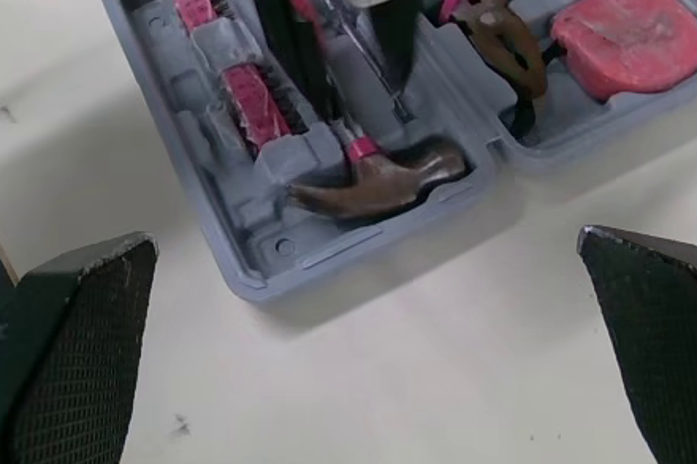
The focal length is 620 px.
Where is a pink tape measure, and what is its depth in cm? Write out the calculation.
Position in the image: (629, 34)
Edge pixels: (574, 73), (686, 7)
Size in pixels = sqrt((686 - 574)**2 + (73 - 7)**2) = 130 px
Real size ~ 5.9 cm
Depth = focal length * real size / size in pixels = 620 * 5.9 / 130 = 28.1 cm
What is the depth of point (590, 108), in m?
0.271
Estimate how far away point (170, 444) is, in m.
0.242
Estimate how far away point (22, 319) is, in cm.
6.8
